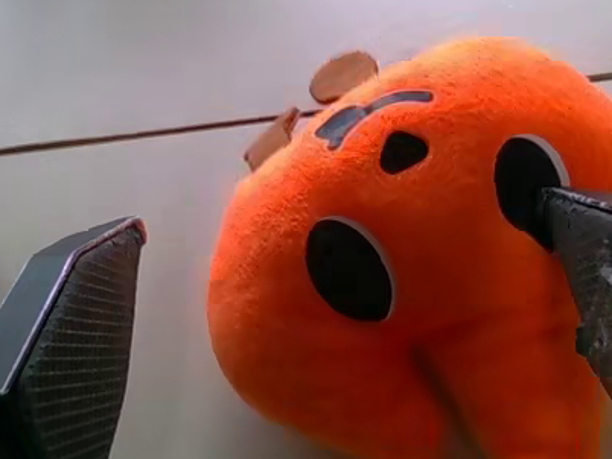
How much farther off is the spot at column 28, row 98 than the spot at column 474, row 321 (cm)? Answer in a sentence.
The camera's distance to the spot at column 28, row 98 is greater than its distance to the spot at column 474, row 321 by 10.2 centimetres.
How much farther off is the spot at column 358, row 25 than the spot at column 570, row 415 (cm)? Answer in a sentence.
The camera's distance to the spot at column 358, row 25 is greater than its distance to the spot at column 570, row 415 by 7.8 centimetres.
What's the camera's distance to the spot at column 125, row 221 (cm)? Answer in a sentence.
Measured from the camera, the spot at column 125, row 221 is 9.8 centimetres away.
Please compute the straight-line distance between the spot at column 463, row 225 and the spot at column 358, row 25. (in cm) Answer in a sentence.
The 3D distance between the spot at column 463, row 225 and the spot at column 358, row 25 comes to 10.5 centimetres.
What distance separates the spot at column 353, row 353 from the camera (cm)? Answer in a sentence.
From the lens, the spot at column 353, row 353 is about 11.2 centimetres away.
dist the spot at column 570, row 415 to the spot at column 28, row 98 (cm)? Answer in a sentence.
From the spot at column 570, row 415 to the spot at column 28, row 98 it is 19.7 centimetres.
Please estimate how far the spot at column 474, row 321 lies from the spot at column 125, row 221. (in cm) Answer in a sentence.
Measured point to point, the spot at column 474, row 321 and the spot at column 125, row 221 are 6.3 centimetres apart.
